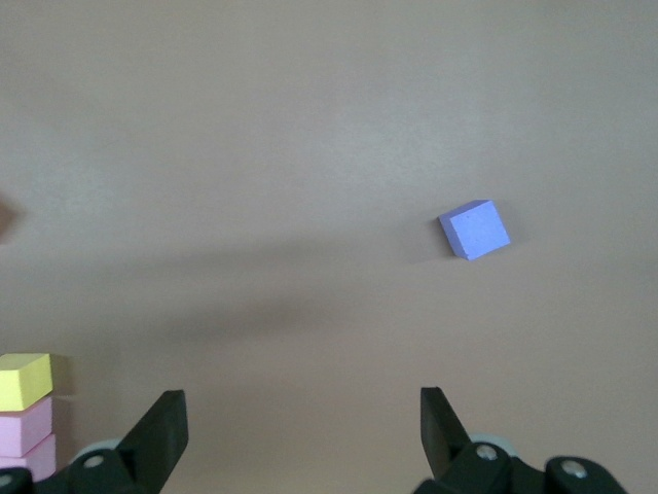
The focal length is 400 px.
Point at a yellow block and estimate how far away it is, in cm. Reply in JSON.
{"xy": [26, 379], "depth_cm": 55.1}
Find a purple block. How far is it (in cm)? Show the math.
Pixel: (475, 227)
Edges: (447, 241), (501, 218)
Apparent size = sqrt((501 - 447)^2 + (241 - 218)^2) = 59 px
Actual size: about 7.5 cm
Depth = focal length * actual size / apparent size = 400 * 7.5 / 59 = 50.8 cm
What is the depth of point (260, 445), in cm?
61.0
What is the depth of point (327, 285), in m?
0.578
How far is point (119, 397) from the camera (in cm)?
60.4
